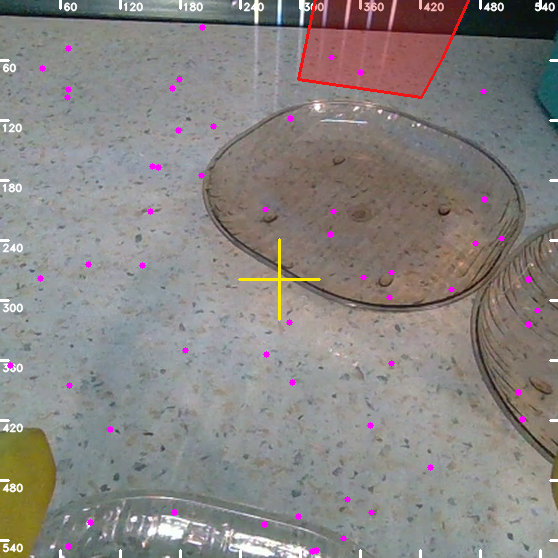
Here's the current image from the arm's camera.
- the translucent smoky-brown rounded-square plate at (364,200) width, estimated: 15.0 cm
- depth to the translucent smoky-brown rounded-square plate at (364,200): 26.3 cm
